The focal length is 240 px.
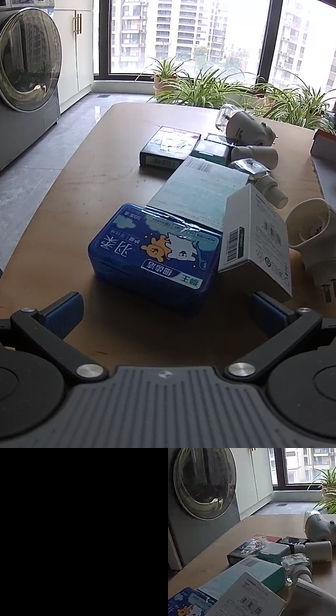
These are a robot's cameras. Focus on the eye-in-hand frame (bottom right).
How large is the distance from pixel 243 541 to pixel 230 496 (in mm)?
949

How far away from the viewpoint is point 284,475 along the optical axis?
205.5 cm

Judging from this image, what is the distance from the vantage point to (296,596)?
7.98 inches

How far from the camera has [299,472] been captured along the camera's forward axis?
201.5cm

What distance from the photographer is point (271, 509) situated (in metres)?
1.93

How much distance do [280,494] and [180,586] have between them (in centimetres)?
178.2

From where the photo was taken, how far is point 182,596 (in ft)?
0.93

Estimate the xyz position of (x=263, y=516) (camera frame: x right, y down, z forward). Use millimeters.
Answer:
(30, -41, 620)

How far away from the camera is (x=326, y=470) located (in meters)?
1.70

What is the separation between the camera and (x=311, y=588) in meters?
0.20

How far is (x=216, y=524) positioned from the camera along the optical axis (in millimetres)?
1381

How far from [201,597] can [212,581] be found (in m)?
0.04

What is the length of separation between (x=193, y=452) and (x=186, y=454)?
0.05 meters

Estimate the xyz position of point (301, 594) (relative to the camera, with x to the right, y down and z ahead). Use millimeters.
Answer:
(43, 55, 202)

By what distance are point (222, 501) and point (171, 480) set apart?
1.135 ft

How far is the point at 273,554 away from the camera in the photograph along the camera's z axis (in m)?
0.35

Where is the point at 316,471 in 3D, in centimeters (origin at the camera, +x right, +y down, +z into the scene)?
(52.0, -52.0, 193.0)
